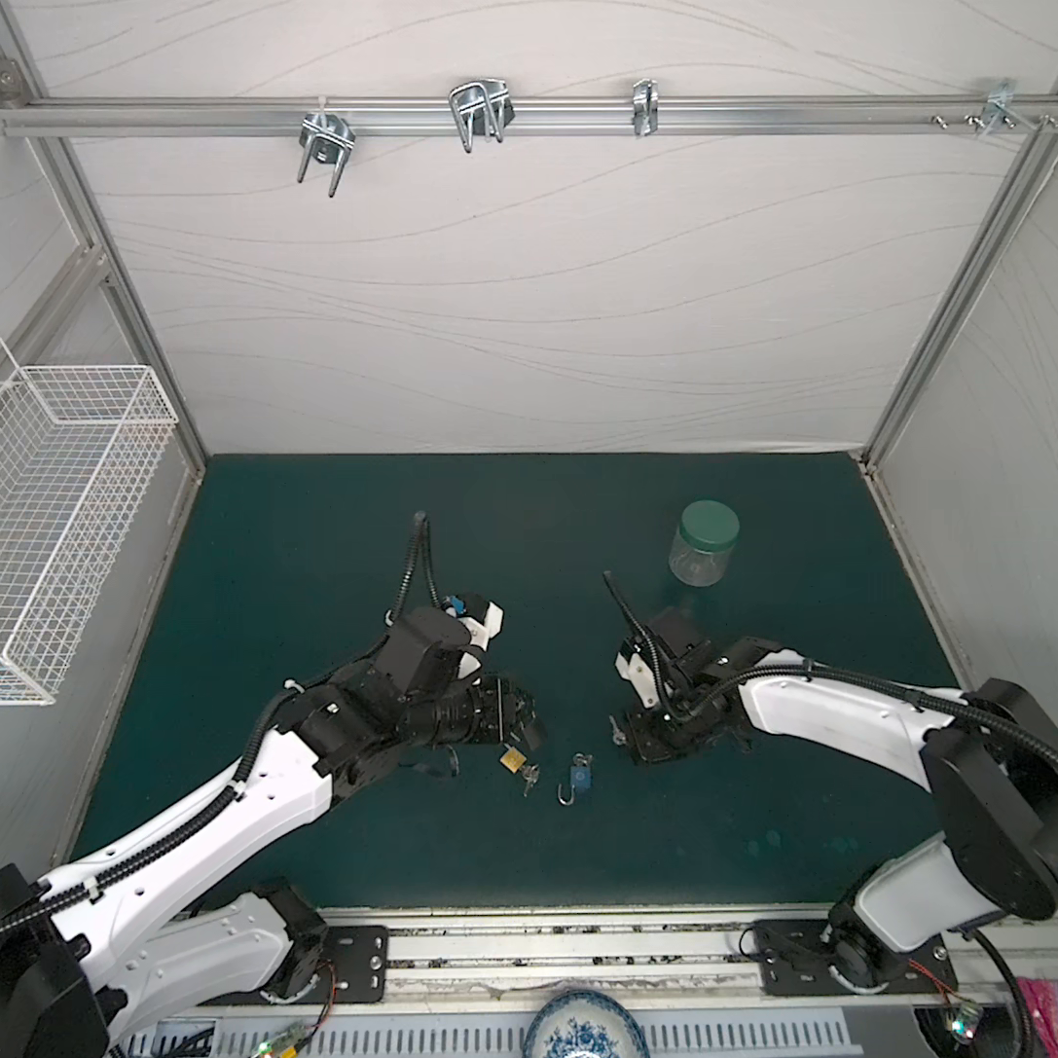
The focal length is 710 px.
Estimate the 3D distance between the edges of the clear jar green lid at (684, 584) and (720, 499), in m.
0.147
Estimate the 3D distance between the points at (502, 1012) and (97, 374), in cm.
79.8
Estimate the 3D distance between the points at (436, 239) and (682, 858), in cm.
83.8
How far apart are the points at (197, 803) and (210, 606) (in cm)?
60.9
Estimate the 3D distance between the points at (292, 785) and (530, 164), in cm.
75.6
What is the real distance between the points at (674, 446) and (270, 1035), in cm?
103.3
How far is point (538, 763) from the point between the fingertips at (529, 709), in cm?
15.8
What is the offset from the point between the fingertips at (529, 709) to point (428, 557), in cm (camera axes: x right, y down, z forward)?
-10.0, -16.7, -6.7
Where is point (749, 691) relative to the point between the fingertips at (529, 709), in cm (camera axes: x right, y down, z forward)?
19.1, -5.2, -14.1
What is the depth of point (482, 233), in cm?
95.1
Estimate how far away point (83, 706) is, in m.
0.937
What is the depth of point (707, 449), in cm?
129.8
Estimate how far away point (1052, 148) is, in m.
0.857
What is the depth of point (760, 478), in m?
1.242
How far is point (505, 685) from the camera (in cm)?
67.5
